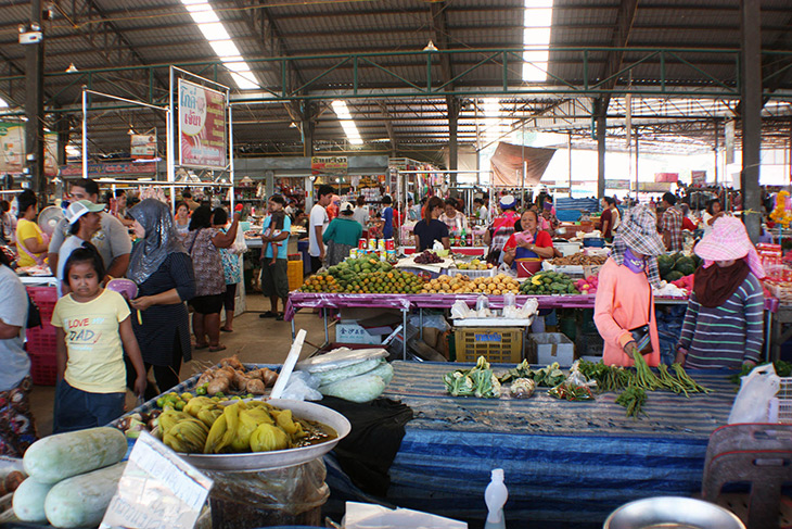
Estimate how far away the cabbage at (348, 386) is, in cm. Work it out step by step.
Edge pixels: (322, 395), (383, 380)
Physical size ≈ 33.1 cm
Apparent size = sqrt((383 - 322)^2 + (395 - 380)^2) = 63 px
Focal length ≈ 580 px
Depth = focal length * physical size / apparent size = 580 * 33.1 / 63 = 304.7 cm
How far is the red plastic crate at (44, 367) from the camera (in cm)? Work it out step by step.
Edge pixels: (42, 354), (42, 385)
Physical size ≈ 30.7 cm
Apparent size = 385 - 354 = 31 px
Depth = focal length * physical size / apparent size = 580 * 30.7 / 31 = 574.4 cm
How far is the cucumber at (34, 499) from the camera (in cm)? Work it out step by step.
Edge pixels: (31, 477), (31, 522)
Physical size ≈ 12.4 cm
Apparent size = 522 - 477 = 45 px
Depth = focal length * physical size / apparent size = 580 * 12.4 / 45 = 159.8 cm
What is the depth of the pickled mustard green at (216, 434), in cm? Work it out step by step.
Edge pixels: (223, 414), (209, 453)
Physical size ≈ 11.8 cm
Apparent size = sqrt((223 - 209)^2 + (453 - 414)^2) = 41 px
Depth = focal length * physical size / apparent size = 580 * 11.8 / 41 = 166.9 cm
